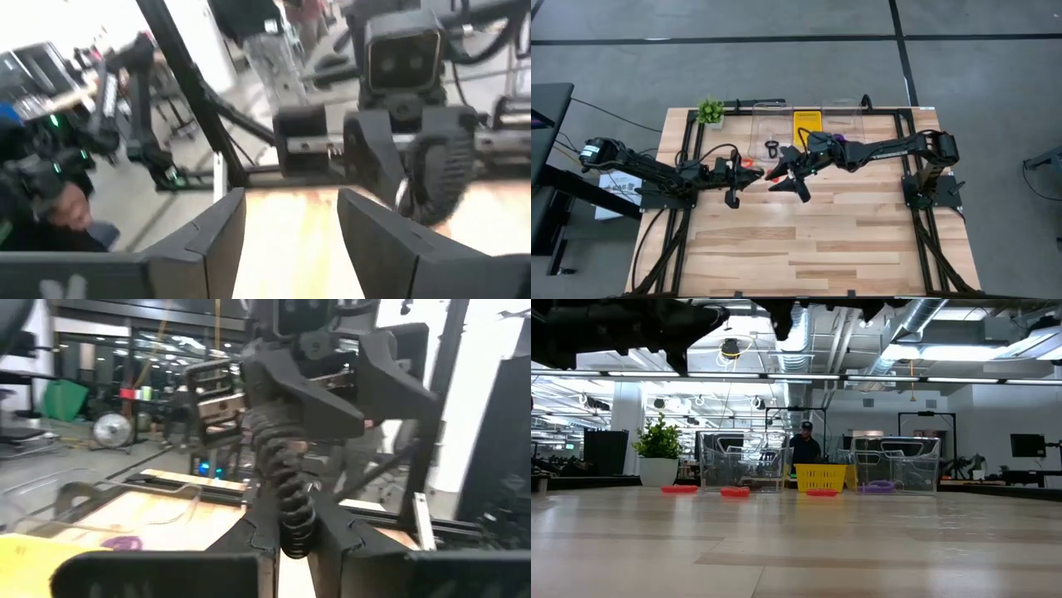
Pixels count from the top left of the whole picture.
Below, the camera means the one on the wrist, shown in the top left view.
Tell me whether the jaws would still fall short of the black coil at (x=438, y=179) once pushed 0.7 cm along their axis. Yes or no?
yes
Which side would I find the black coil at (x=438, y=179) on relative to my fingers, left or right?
right
